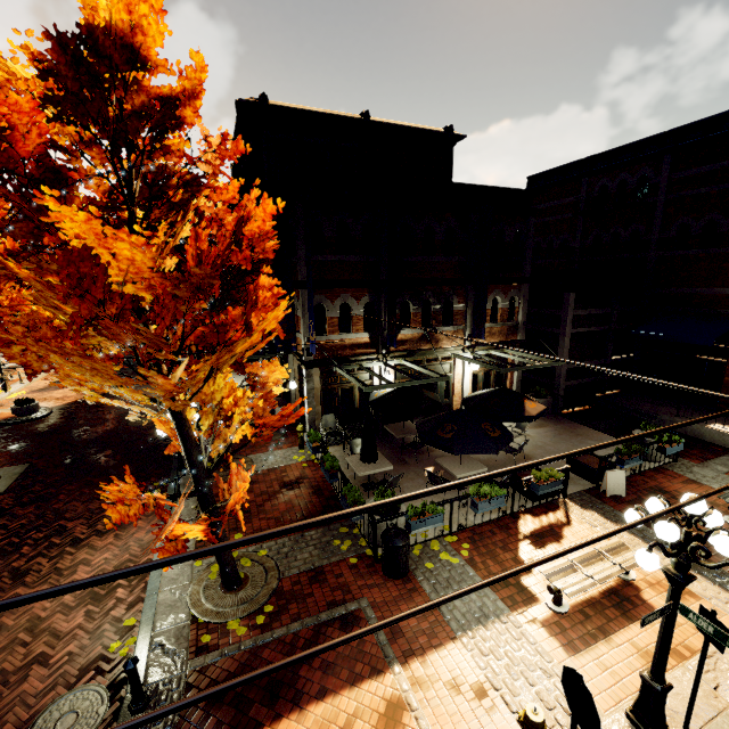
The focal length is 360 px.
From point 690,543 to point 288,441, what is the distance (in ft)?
40.9

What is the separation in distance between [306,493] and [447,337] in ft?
27.7

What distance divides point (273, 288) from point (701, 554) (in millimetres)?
7497

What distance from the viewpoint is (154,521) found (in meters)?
10.1

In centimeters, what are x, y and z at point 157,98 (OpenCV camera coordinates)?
(-324, -417, 572)

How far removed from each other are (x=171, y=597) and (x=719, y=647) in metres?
9.06

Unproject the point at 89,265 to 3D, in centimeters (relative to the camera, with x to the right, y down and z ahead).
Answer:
(-325, -116, 430)

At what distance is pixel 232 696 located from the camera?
5715 millimetres

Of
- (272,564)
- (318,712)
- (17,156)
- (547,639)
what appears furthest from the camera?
(272,564)

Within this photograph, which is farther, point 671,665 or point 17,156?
point 671,665

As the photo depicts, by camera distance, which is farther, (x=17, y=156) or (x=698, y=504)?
(x=698, y=504)

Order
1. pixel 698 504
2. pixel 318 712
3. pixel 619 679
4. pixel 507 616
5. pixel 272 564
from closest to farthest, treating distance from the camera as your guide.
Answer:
pixel 698 504 → pixel 318 712 → pixel 619 679 → pixel 507 616 → pixel 272 564

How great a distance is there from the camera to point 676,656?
6223mm

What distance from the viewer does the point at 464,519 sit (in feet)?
32.0

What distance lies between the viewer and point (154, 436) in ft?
51.4

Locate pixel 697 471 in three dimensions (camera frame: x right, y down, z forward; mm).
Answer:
(10976, 3509, 12008)

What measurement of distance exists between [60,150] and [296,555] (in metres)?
8.68

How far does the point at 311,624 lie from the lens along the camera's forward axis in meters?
6.86

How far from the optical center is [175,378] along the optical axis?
6867 mm

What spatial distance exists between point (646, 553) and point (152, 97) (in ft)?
30.6

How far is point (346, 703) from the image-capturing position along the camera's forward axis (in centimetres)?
559

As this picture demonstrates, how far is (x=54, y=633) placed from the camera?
6914mm

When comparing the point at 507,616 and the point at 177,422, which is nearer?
the point at 177,422
